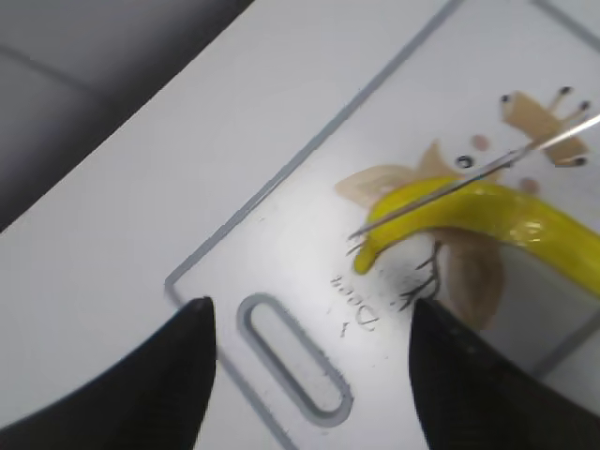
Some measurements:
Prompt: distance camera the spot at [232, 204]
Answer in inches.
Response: 14.5 in from the camera.

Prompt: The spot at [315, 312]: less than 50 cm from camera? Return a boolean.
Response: True

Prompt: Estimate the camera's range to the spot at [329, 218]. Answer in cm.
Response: Roughly 34.5 cm from the viewpoint.

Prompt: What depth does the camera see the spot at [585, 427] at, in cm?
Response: Approximately 6.6 cm.

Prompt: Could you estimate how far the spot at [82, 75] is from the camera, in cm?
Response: Close to 37.8 cm.

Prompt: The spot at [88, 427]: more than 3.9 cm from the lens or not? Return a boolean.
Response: True

